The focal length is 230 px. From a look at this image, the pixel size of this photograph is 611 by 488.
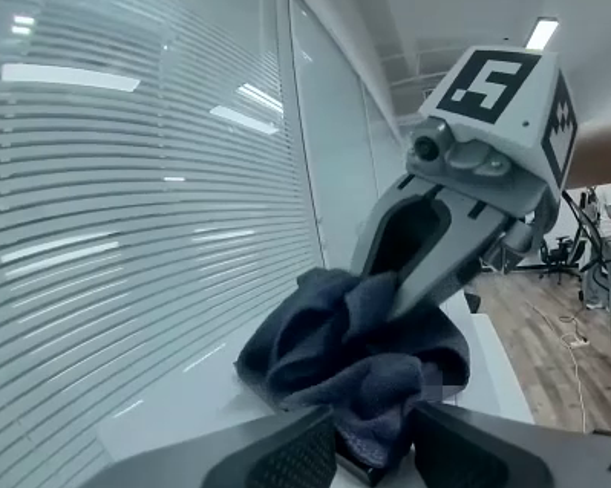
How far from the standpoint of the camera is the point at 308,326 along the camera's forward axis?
12.1 centimetres

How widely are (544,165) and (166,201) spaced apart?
522 millimetres

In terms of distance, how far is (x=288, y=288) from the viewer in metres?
0.703

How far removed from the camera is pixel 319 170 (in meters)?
0.924

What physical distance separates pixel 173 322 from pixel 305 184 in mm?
609

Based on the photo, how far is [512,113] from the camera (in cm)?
7.8

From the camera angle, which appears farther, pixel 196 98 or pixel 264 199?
pixel 264 199

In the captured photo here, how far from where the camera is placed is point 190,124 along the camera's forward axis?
19.12 inches

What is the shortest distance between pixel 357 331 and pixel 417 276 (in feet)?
0.156

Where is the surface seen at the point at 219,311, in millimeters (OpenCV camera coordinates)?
(-191, 140, 497)

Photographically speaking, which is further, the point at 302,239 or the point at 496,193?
the point at 302,239

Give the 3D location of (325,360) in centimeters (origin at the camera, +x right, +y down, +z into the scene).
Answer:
(0.8, 6.1, 11.1)

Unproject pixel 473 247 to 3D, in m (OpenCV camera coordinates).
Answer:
(0.087, -0.001, 0.101)

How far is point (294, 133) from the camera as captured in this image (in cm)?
81.0

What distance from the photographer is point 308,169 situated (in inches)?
33.93

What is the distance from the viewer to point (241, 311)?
54.5 centimetres

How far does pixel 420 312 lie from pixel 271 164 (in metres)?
0.668

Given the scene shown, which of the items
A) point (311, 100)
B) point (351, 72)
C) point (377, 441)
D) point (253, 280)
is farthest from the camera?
point (351, 72)

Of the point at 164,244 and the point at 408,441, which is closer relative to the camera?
the point at 408,441

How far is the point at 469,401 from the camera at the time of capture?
0.094m

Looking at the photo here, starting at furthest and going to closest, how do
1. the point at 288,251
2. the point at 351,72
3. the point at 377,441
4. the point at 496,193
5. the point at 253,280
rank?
the point at 351,72 > the point at 288,251 > the point at 253,280 > the point at 496,193 > the point at 377,441

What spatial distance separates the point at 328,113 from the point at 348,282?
1.099 metres

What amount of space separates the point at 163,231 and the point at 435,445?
0.491 meters
